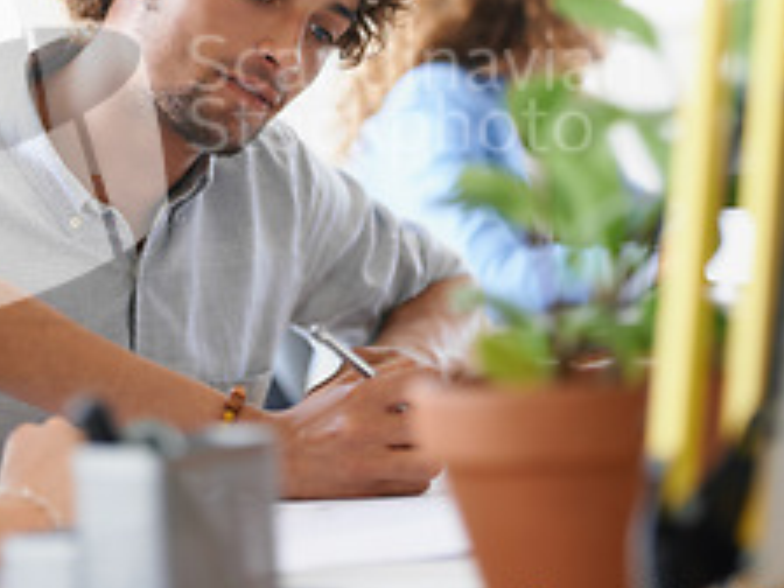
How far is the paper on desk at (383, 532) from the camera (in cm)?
122.5
